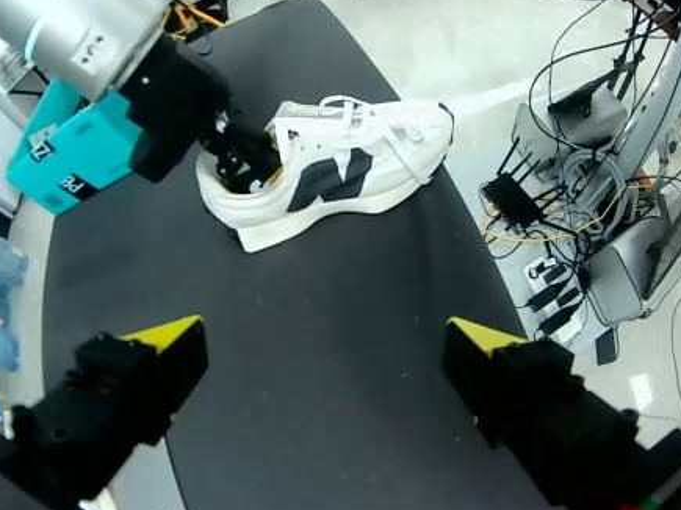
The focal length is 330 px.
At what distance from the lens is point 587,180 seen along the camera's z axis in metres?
0.87

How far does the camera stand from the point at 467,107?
51.73 inches

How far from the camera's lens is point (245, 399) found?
316 mm

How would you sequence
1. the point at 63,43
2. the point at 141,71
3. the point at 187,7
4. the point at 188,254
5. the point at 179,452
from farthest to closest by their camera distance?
the point at 187,7 > the point at 188,254 > the point at 179,452 > the point at 141,71 > the point at 63,43

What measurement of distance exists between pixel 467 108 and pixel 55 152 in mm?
1498

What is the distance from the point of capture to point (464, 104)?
4.341ft

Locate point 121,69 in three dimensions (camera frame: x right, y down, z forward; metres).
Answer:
(-0.147, -0.120, 0.158)

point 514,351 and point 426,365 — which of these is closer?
point 514,351

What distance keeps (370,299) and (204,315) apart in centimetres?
19.2

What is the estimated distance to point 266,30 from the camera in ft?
1.87

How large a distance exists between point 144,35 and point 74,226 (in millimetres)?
504

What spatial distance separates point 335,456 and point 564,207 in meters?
1.02

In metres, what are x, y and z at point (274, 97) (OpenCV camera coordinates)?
(-0.103, -0.248, 0.473)

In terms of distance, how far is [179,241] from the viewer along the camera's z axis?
40.6cm

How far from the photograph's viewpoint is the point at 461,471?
251 mm

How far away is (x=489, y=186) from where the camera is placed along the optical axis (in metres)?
1.00

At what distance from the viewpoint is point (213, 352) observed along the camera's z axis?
0.34 meters

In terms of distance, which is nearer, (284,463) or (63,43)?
(63,43)

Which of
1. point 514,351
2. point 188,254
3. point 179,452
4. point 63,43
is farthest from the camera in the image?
point 188,254

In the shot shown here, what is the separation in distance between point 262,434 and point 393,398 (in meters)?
0.14

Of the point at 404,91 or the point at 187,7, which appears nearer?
the point at 404,91

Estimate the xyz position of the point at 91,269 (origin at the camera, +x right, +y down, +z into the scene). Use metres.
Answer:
(-0.400, 0.040, 0.425)

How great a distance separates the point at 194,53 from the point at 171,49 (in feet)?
0.11
